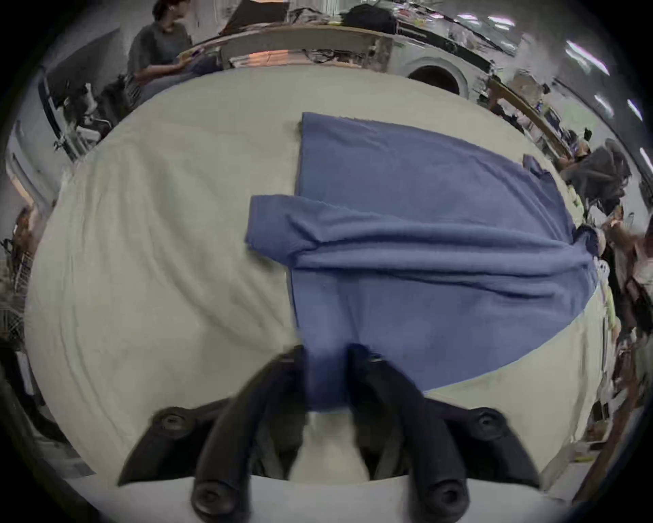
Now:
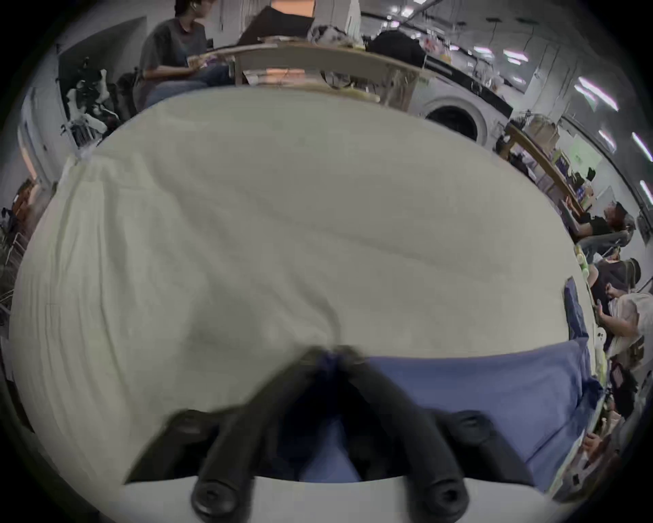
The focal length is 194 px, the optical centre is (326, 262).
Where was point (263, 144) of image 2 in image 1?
[259, 96]
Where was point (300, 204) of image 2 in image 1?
[290, 117]
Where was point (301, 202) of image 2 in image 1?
[290, 116]
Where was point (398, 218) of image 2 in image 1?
[361, 119]
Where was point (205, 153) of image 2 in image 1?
[216, 107]
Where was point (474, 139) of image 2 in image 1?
[458, 94]
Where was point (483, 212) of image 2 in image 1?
[444, 124]
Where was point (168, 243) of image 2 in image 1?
[198, 148]
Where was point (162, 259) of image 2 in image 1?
[194, 155]
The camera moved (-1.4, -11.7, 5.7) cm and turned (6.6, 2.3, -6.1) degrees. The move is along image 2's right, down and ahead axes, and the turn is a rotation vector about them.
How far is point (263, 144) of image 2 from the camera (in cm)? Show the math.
Same point in image 1: (259, 96)
Lens distortion: too large to triangulate
Depth by eye ~ 21.3 cm
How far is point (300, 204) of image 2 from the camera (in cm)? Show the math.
Same point in image 1: (290, 117)
Lens distortion: too large to triangulate
Depth by eye ~ 16.6 cm
